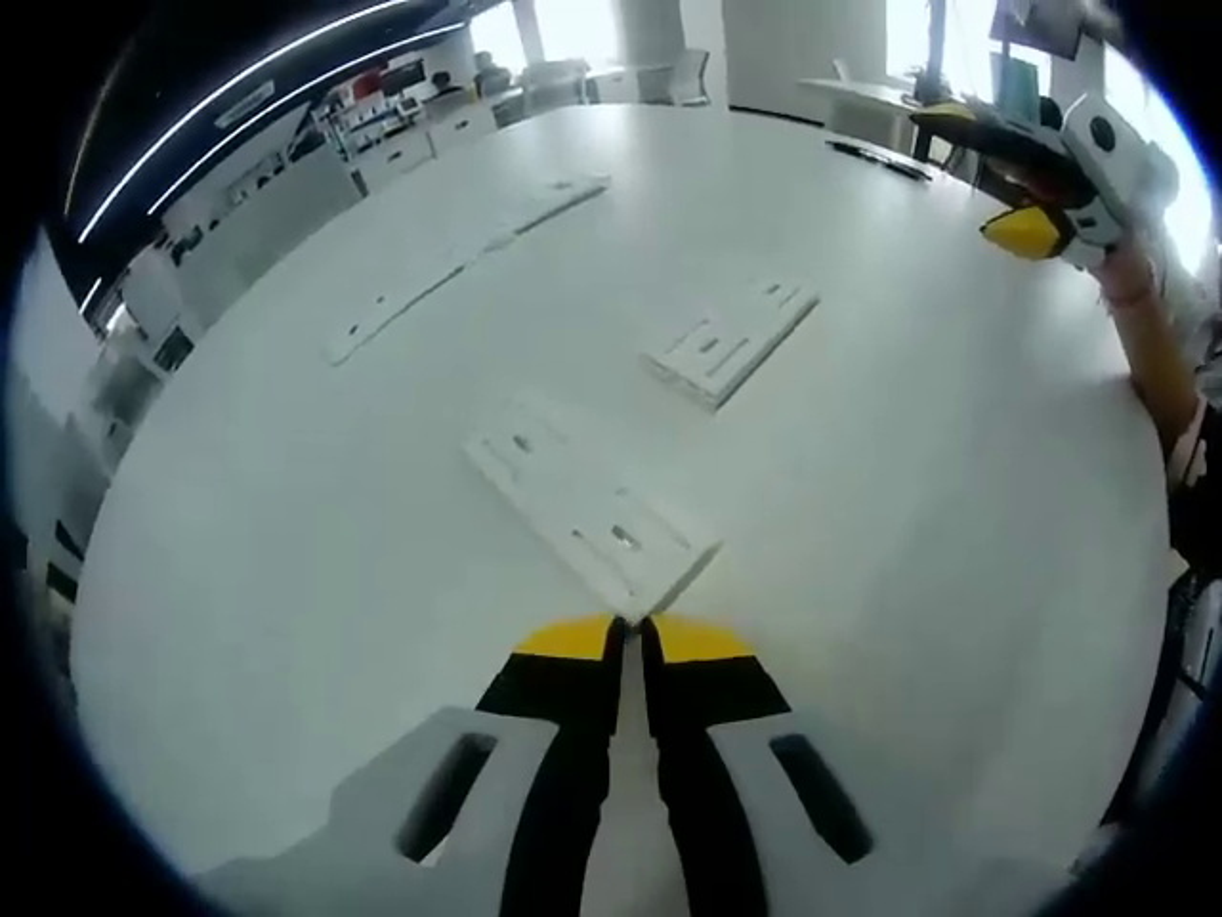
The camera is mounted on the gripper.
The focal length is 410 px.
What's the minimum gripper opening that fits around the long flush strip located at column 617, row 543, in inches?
1.4in.
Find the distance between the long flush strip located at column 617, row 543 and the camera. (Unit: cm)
14.0cm.
